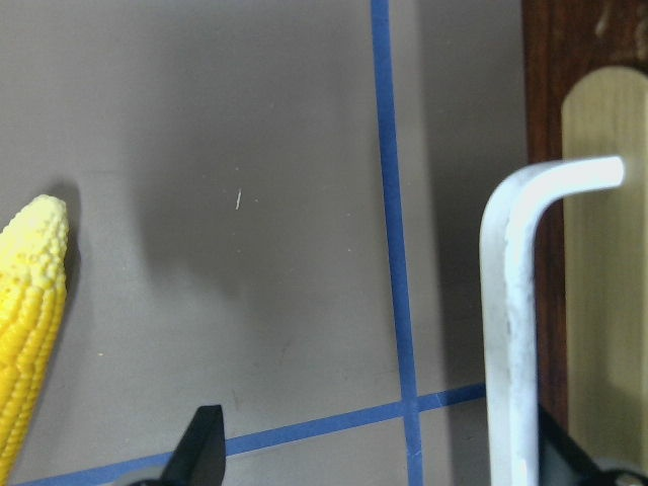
Q: Determine whether the bent metal handle at (506, 305) is positioned at a distance of less than 2 inches from the camera. True or false?
A: False.
Q: Tell me how far into the scene the surface at (18, 303) sits, measured from the camera. Roughly is fine. Answer in a sentence.
A: The distance between the lens and the surface at (18, 303) is 7 inches.
Q: Please estimate how far the surface at (157, 244) lies from the surface at (576, 263). Roughly is fine. Answer in a sentence.
A: The estimated distance from the surface at (576, 263) to the surface at (157, 244) is 7 inches.
Q: Between the surface at (86, 70) and the surface at (450, 124), which is further from where the shot was taken? Answer in a sentence.
A: For the surface at (450, 124) versus the surface at (86, 70), the deeper object is the surface at (450, 124).
Q: I need to know which is nearer the camera, the surface at (396, 403) or the surface at (157, 244). Answer in a sentence.
A: The nearer to the camera, of the surface at (396, 403) and the surface at (157, 244), is the surface at (157, 244).
Q: How far away from the viewer does the surface at (360, 303) sit? Roughly is fine. Answer in a sentence.
A: The depth of the surface at (360, 303) is 10 inches.
Q: Tell me the distance from the viewpoint to the surface at (576, 263). Roughly is fine. Answer in a sentence.
A: The camera depth at the surface at (576, 263) is 6 inches.
